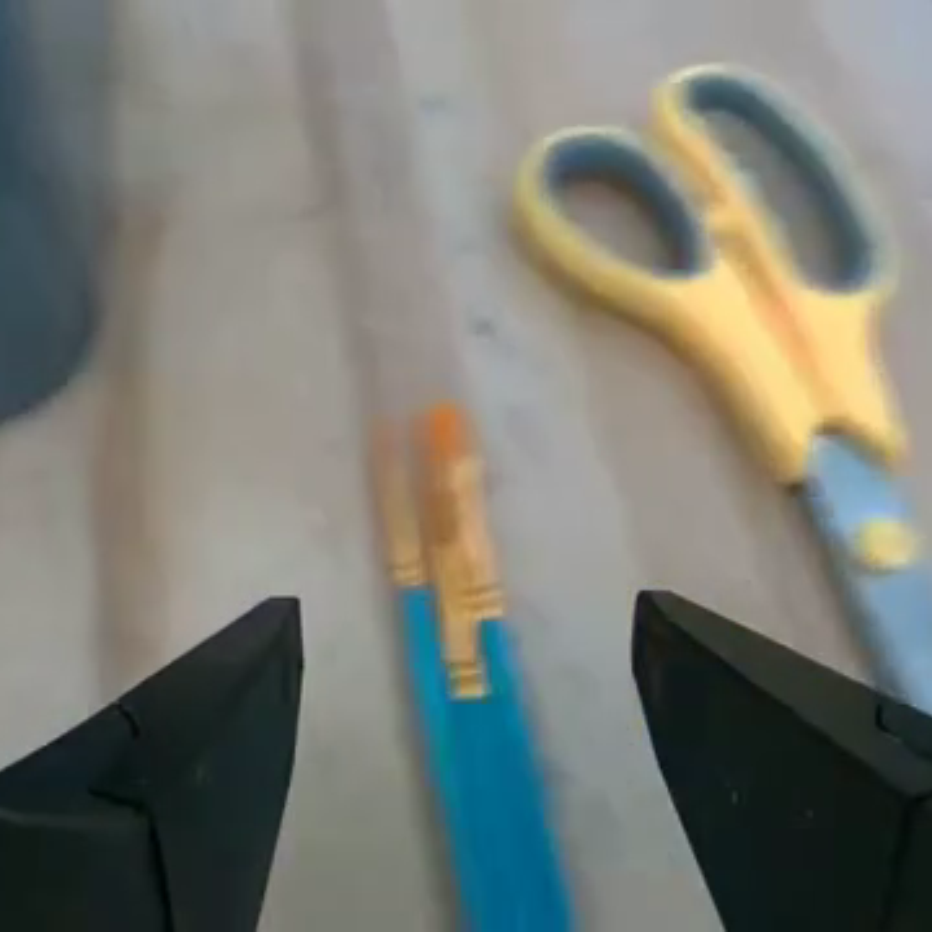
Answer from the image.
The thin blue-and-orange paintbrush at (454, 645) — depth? 13.9 cm.
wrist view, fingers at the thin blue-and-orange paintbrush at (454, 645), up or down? Down.
